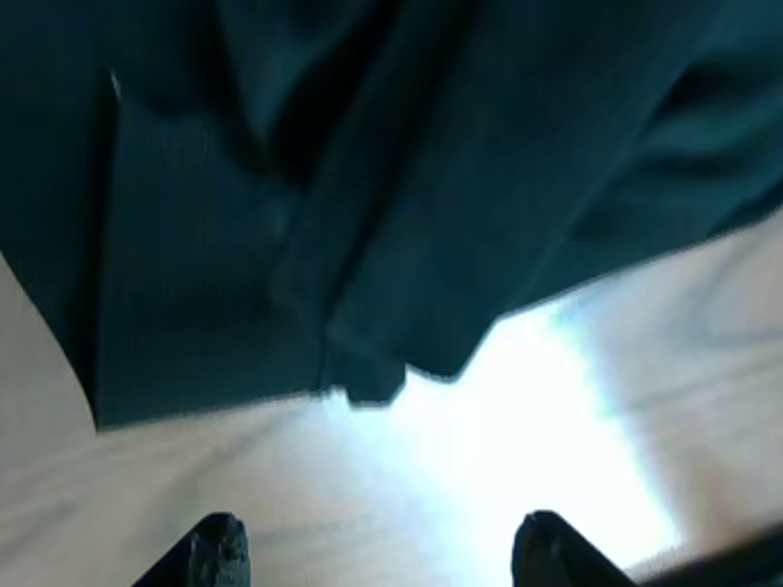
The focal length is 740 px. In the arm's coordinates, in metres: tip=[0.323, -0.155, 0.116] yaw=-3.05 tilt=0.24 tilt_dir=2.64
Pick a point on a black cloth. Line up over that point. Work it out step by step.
Black cloth: pixel (349, 105)
Spot straight below the gripper: (287, 155)
Gap right in the image ≈ 0.012 m
Gap up in the image ≈ 0.025 m
Image right, in the arm's axes = (cos(yaw), sin(yaw)) = (cos(-3.05), sin(-3.05)) = (-0.996, -0.091)
Image up, in the arm's axes = (-sin(yaw), cos(yaw)) = (0.091, -0.996)
Move = gap right * image right + gap up * image up = 0.012 * (-0.996, -0.091) + 0.025 * (0.091, -0.996) = (-0.010, -0.026) m
New position = tip + move = (0.323, -0.155) + (-0.010, -0.026) = (0.313, -0.181) m
Distance to move = sqrt((-0.010)^2 + (-0.026)^2) = 0.028 m
Lined up to begin with (within 0.02 m)? 0.028 >= 0.02, so no
